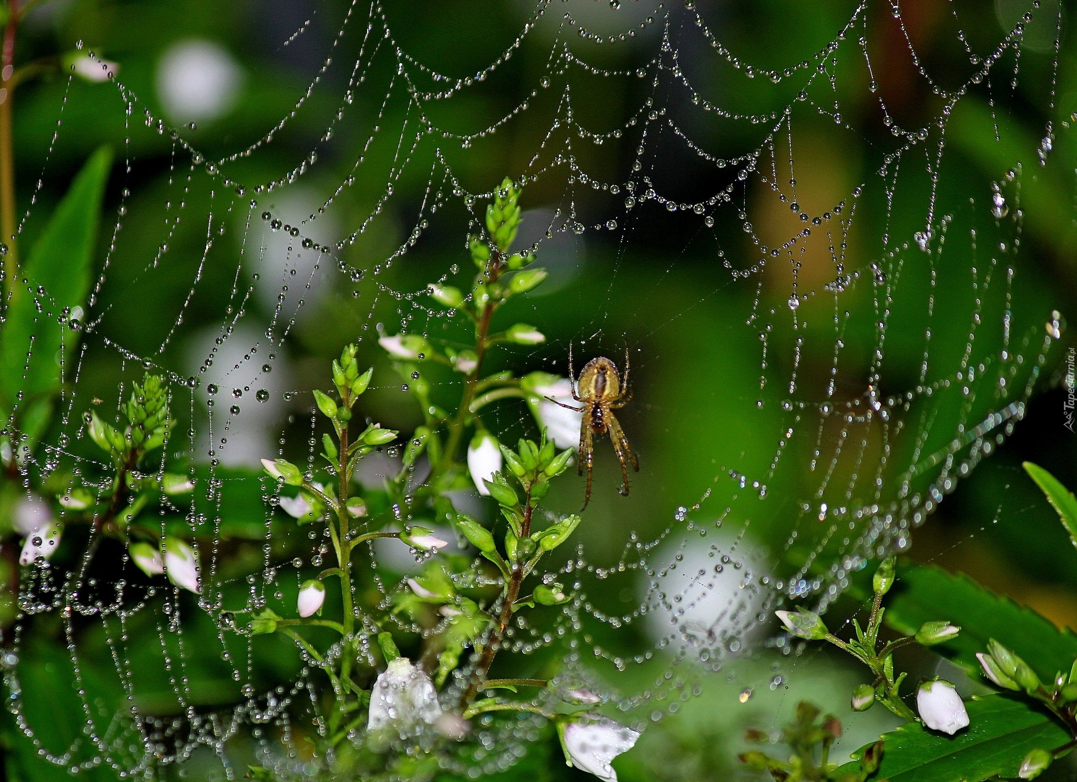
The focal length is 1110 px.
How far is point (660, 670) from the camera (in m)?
0.20
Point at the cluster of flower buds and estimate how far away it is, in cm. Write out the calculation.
Pixel: (882, 658)
Edge pixels: (776, 611), (966, 721)
Apparent size = √((966 - 776)² + (721 - 611)²) = 220 px
Actual size ≈ 2.6 cm
Depth = focal length · actual size / apparent size = 1110 · 2.6 / 220 = 13.1 cm
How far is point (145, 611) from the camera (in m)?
0.18
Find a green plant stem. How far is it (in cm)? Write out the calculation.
Pixel: (344, 555)
Edge pixels: (342, 697), (344, 399)
Apparent size = √((344 - 342)² + (697 - 399)²) = 298 px
Actual size ≈ 3.7 cm
Depth = focal length · actual size / apparent size = 1110 · 3.7 / 298 = 13.8 cm
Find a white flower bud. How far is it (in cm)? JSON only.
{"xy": [403, 699], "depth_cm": 13.3}
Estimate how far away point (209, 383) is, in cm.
20.3
